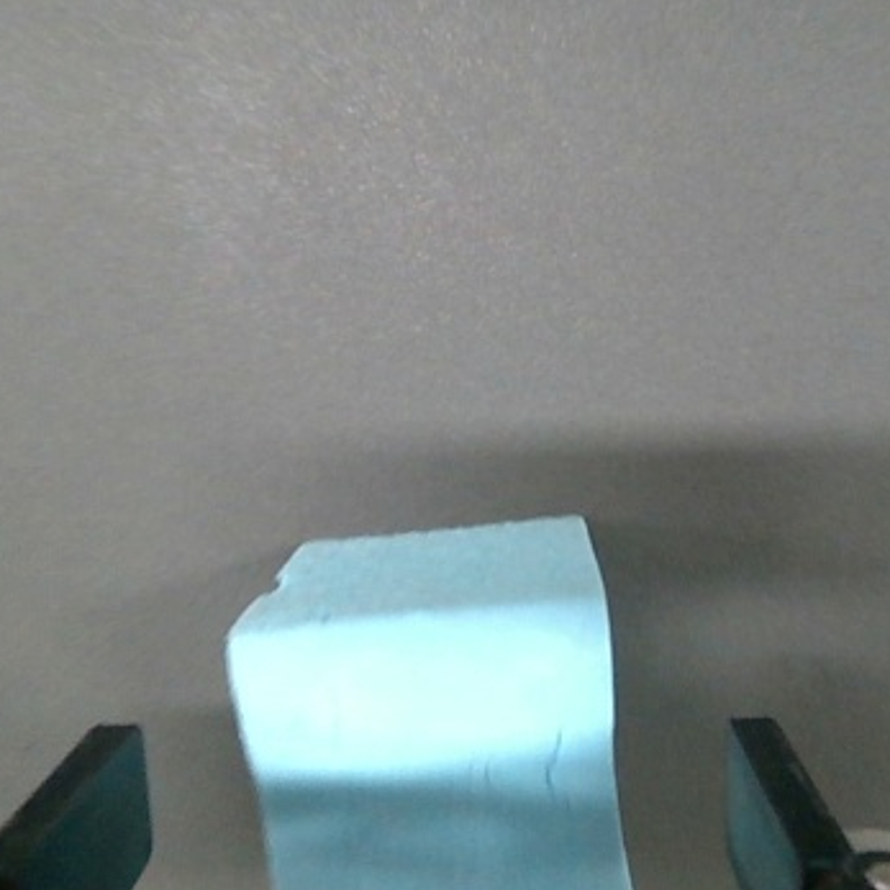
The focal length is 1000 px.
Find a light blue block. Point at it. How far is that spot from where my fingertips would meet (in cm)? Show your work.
Where the fingertips would meet: at (440, 787), depth ≈ 16.4 cm
Light blue block: at (424, 680), depth ≈ 14.2 cm
Forward = object depth − fingertip depth = 14.2 − 16.4 = -2.2 cm
Right of the fingertips ≈ -0.1 cm
Down from the fingertips ≈ -2.4 cm
Distance = √(forward² + right² + down²) = √((-2.2)² + (-0.1)² + (-2.4)²) = 3.3 cm
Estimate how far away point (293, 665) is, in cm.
14.3
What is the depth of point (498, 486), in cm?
20.1
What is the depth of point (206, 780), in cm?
20.8
